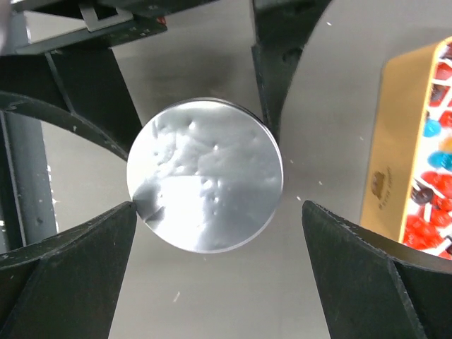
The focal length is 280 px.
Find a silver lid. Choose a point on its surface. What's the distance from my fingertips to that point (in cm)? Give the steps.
Where the fingertips would meet: at (219, 209), depth: about 14.9 cm
Silver lid: at (205, 164), depth: about 14.0 cm
Ahead = object depth - fingertip depth = 14.0 - 14.9 = -0.9 cm
Right of the fingertips: about -0.7 cm
Down from the fingertips: about -2.4 cm
Distance = sqrt(ahead^2 + right^2 + down^2) = sqrt((-0.9)^2 + (-0.7)^2 + (-2.4)^2) = 2.7 cm
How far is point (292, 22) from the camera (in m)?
0.081
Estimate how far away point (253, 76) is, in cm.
20.1
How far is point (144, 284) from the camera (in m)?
0.231
